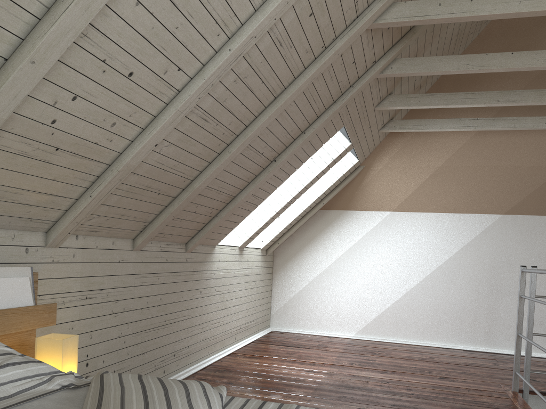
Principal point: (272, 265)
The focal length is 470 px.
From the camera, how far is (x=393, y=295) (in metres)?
4.65

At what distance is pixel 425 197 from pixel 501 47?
138 centimetres

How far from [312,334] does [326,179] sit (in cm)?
159

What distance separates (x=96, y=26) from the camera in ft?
3.89

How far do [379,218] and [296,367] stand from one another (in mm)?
1981

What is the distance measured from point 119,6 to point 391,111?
2.85 metres

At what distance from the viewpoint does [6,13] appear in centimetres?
100

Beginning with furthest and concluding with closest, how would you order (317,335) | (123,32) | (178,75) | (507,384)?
(317,335) > (507,384) > (178,75) > (123,32)

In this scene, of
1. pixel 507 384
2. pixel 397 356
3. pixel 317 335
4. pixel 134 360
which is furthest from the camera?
pixel 317 335

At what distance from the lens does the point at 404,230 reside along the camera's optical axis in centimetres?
461

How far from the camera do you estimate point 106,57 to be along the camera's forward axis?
1.29 meters

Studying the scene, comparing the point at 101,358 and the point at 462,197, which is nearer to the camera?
the point at 101,358

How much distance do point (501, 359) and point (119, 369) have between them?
327cm

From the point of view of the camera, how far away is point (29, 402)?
1074 mm

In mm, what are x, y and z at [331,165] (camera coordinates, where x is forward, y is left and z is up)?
(3772, -474, 801)

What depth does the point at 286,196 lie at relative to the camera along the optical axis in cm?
377

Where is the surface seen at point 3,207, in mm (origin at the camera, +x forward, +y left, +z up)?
(1505, 863, 186)

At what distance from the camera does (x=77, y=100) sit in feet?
4.41

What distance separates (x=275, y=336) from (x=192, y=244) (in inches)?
75.7

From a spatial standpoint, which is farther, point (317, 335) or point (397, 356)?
point (317, 335)

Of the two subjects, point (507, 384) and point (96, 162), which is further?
point (507, 384)

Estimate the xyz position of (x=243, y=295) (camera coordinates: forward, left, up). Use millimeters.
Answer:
(4093, 254, -266)

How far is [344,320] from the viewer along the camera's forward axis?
4774mm
